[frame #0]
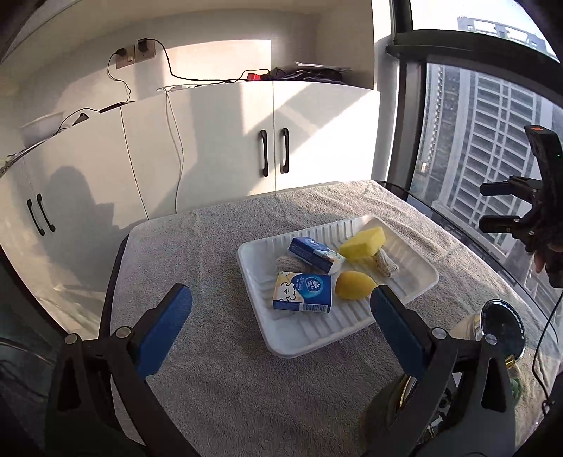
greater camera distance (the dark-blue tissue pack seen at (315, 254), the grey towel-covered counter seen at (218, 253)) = grey towel-covered counter
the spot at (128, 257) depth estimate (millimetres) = 352
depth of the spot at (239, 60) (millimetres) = 712
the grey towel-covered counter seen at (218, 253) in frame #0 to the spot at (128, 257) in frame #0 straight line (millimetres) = 193
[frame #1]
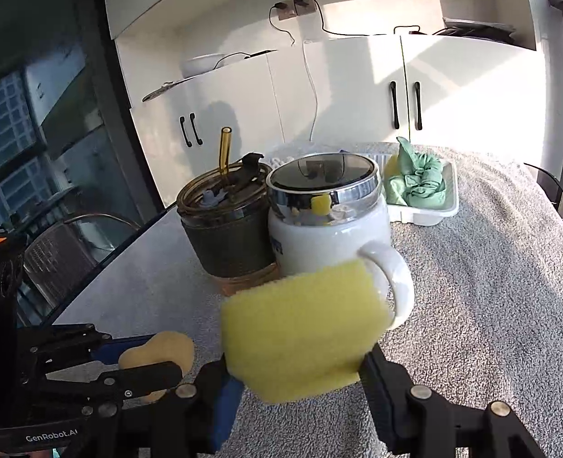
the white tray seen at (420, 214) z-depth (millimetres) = 291
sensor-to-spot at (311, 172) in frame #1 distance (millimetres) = 182
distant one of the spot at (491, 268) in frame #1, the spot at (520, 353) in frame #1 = spot at (491, 268) in frame #1
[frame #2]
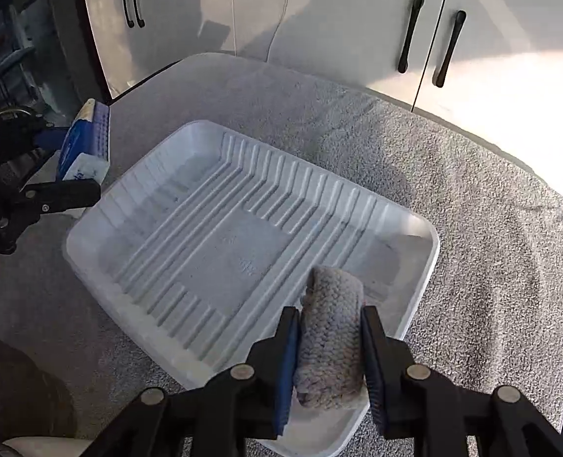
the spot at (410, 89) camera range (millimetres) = 415
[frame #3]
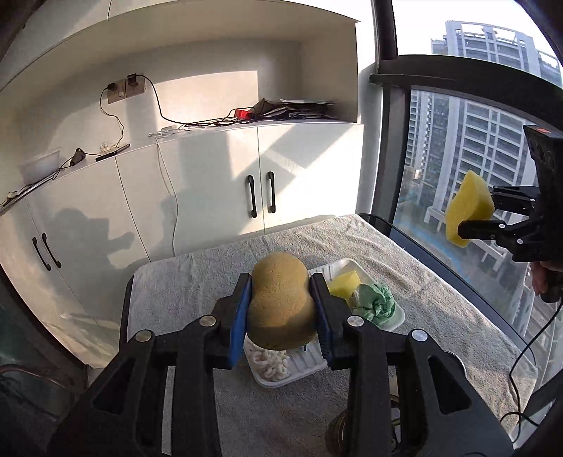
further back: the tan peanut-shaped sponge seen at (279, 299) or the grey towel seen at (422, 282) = grey towel
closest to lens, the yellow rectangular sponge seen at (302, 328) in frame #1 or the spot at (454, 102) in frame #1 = yellow rectangular sponge seen at (302, 328) in frame #1
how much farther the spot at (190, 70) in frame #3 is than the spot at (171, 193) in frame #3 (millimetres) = 159
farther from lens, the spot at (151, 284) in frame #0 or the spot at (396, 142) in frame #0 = spot at (396, 142) in frame #0
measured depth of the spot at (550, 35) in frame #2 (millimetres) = 210
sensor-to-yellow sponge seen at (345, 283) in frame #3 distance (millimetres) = 373
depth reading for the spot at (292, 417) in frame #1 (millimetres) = 155
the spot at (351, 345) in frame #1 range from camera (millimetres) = 86
